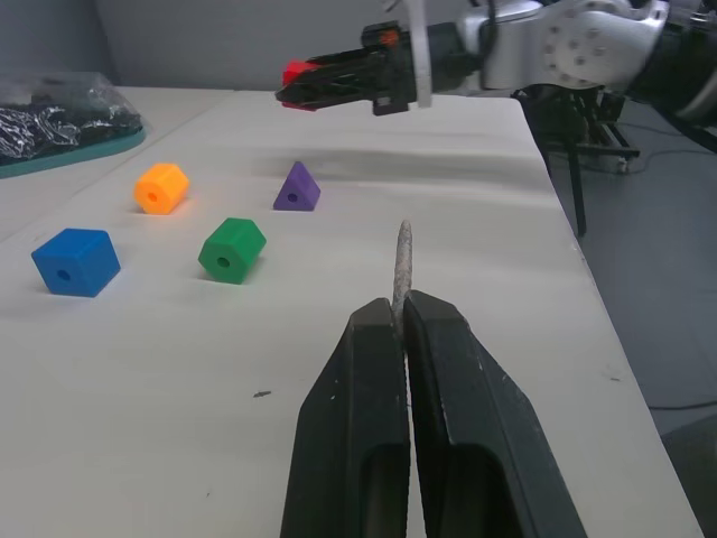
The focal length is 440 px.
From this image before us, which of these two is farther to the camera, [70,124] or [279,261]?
[70,124]

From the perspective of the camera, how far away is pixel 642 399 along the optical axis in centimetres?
19.0

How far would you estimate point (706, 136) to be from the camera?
0.295 m

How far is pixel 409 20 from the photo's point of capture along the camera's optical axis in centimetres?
29.7

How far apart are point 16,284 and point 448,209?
293 mm

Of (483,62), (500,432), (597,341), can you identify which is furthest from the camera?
(483,62)

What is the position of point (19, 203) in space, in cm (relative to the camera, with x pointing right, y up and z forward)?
(-28.3, 5.3, 36.3)

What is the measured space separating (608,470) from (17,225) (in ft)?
1.343

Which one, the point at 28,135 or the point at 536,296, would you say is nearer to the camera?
the point at 536,296

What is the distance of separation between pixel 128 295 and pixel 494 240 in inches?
9.15

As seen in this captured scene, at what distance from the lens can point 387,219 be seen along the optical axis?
0.322 metres

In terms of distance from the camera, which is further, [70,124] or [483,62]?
[70,124]

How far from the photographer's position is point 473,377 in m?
0.068

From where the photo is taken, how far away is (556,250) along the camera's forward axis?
0.286 meters

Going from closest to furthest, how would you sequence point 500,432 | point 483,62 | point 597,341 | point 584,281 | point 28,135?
point 500,432
point 597,341
point 584,281
point 483,62
point 28,135

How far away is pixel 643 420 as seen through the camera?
18.2 cm

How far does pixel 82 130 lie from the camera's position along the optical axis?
444 millimetres

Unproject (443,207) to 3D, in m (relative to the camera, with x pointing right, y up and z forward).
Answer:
(0.064, 0.045, 0.334)

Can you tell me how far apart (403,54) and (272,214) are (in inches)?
5.75

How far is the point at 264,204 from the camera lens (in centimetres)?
34.3

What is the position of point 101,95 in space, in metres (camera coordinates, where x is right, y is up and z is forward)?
(-0.289, 0.193, 0.489)

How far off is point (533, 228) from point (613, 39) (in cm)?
12.8

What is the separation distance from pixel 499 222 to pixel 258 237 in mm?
169
